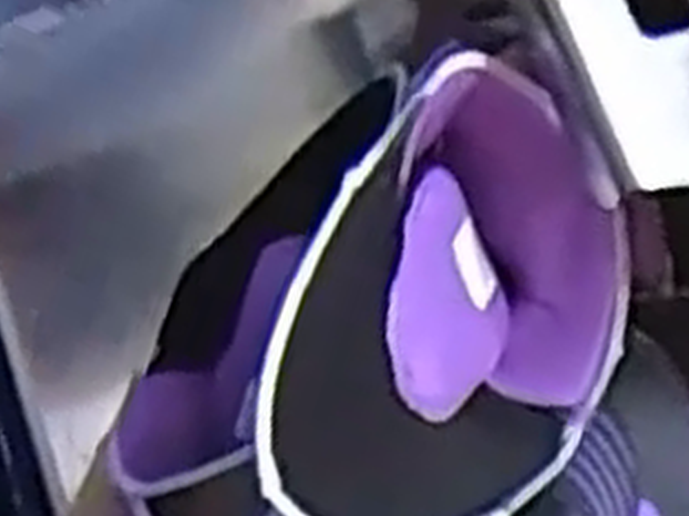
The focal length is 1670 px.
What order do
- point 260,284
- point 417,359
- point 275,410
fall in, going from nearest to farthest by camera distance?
1. point 275,410
2. point 417,359
3. point 260,284

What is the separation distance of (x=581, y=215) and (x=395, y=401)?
4.42 inches

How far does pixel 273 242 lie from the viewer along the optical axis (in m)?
0.577

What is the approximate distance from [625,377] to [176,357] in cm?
15.7

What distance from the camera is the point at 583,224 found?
0.589 m

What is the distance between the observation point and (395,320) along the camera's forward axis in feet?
1.699

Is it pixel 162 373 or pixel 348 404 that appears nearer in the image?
pixel 348 404

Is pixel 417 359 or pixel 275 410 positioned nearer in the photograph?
pixel 275 410

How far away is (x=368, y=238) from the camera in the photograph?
511 millimetres

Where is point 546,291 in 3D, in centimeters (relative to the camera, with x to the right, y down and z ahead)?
(6.9, 1.2, 58.9)

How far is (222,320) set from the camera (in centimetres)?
59.7

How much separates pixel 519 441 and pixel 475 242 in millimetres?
68

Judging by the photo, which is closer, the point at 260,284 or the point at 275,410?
the point at 275,410

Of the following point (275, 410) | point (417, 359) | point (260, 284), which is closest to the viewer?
point (275, 410)

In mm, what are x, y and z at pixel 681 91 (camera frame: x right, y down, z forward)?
(101, -50, 518)

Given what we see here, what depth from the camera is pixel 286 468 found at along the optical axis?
1.563 ft

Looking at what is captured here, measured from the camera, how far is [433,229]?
547mm

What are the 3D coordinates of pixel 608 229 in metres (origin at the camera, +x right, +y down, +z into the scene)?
(0.090, -0.010, 0.588)

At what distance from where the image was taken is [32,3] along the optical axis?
45.1 cm

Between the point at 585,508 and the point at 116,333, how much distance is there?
48.1cm

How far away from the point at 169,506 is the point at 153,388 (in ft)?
0.267

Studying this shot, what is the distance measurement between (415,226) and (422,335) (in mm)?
35

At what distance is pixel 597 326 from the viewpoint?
1.897ft
